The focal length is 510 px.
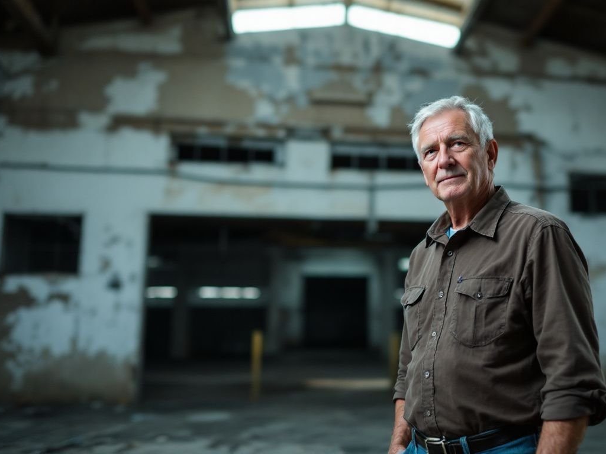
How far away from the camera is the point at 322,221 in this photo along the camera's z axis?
28.8ft

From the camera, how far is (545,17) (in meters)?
8.24

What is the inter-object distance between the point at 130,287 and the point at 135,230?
2.91ft

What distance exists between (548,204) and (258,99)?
530 cm

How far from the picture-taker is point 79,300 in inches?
320

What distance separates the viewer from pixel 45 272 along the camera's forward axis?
8.73 meters

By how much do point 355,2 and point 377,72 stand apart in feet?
4.07

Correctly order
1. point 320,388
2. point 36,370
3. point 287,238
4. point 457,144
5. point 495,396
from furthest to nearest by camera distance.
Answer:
point 287,238, point 320,388, point 36,370, point 457,144, point 495,396

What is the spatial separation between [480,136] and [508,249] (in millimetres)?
448

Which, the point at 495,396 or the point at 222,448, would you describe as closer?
the point at 495,396

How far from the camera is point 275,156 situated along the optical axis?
29.0 ft

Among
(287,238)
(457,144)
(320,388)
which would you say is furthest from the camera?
(287,238)

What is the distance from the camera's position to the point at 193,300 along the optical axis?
1737cm

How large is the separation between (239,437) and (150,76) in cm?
602

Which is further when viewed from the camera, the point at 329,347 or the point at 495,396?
the point at 329,347

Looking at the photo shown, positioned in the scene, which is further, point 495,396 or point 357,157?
point 357,157

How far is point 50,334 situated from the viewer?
26.3 ft

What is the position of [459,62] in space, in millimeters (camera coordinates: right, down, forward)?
(2818, -2955, 9094)

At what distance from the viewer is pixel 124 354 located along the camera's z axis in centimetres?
807

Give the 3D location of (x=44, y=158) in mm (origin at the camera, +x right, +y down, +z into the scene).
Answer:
(-4073, -1081, 8400)

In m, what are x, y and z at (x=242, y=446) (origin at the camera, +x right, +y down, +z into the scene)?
(-0.62, 2.28, 5.38)

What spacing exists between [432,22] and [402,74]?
1.07 metres

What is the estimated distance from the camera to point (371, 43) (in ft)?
29.7
